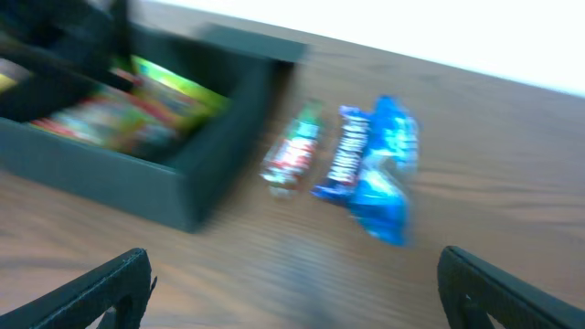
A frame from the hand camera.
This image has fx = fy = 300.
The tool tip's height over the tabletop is fourteen centimetres.
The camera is twenty-three centimetres above the tabletop.
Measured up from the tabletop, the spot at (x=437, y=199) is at zero centimetres.
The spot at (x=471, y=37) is five centimetres above the tabletop.
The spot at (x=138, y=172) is six centimetres above the tabletop.
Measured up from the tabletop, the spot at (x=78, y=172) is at four centimetres.
